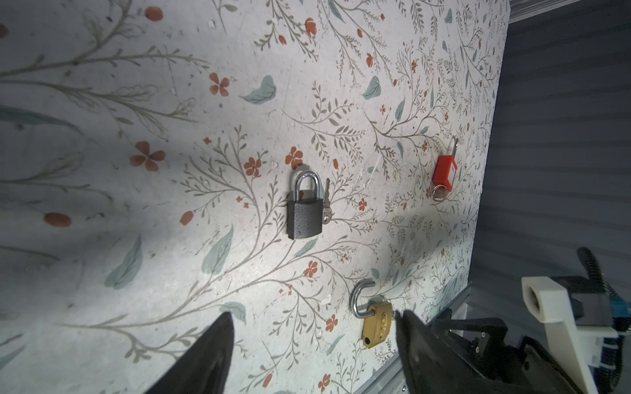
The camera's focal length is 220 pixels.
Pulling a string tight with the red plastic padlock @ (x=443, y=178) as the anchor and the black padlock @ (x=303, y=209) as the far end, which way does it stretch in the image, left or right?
Left.
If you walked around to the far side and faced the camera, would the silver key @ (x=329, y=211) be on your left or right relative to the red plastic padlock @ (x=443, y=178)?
Right.
